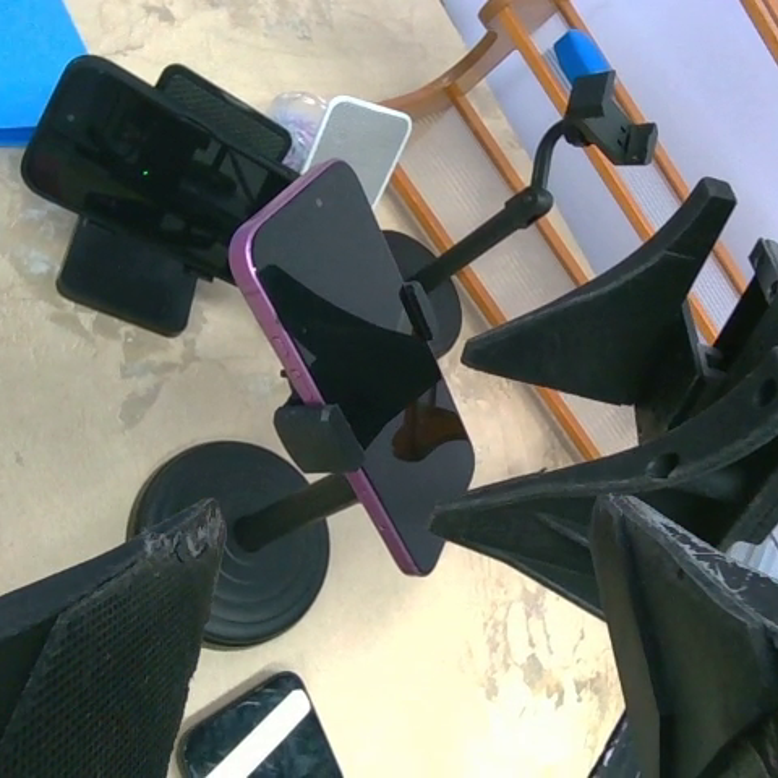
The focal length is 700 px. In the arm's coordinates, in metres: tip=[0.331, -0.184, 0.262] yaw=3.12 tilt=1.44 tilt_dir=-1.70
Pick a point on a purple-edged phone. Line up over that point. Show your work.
Purple-edged phone: at (316, 274)
Going straight down, the gripper lands at: (72, 682)
Gap right in the image ≈ -0.012 m (measured parallel to the ground, though from here the point appears right of the landing spot)
Gap up in the image ≈ 0.089 m
Image right, in the arm's axes = (cos(yaw), sin(yaw)) = (cos(3.12), sin(3.12)) = (-1.000, 0.022)
Image up, in the arm's axes = (-sin(yaw), cos(yaw)) = (-0.022, -1.000)
Move = gap right × image right + gap up × image up = -0.012 × (-1.000, 0.022) + 0.089 × (-0.022, -1.000) = (0.010, -0.089) m
Target = tip + move = (0.331, -0.184) + (0.010, -0.089) = (0.341, -0.273) m
Length of the move = √(0.010² + (-0.089)²) = 0.090 m
Already lined up (within 0.02 m)? 0.090 ≥ 0.02, so no
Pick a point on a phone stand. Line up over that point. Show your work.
Phone stand: at (592, 125)
Going straight down, the gripper lands at: (72, 682)
Gap right in the image ≈ 0.147 m
Gap up in the image ≈ 0.300 m
Image right, in the arm's axes = (cos(yaw), sin(yaw)) = (cos(3.12), sin(3.12)) = (-1.000, 0.022)
Image up, in the arm's axes = (-sin(yaw), cos(yaw)) = (-0.022, -1.000)
Move = gap right × image right + gap up × image up = 0.147 × (-1.000, 0.022) + 0.300 × (-0.022, -1.000) = (-0.154, -0.297) m
Target = tip + move = (0.331, -0.184) + (-0.154, -0.297) = (0.177, -0.481) m
Length of the move = √((-0.154)² + (-0.297)²) = 0.335 m
Already lined up (within 0.02 m)? 0.335 ≥ 0.02, so no
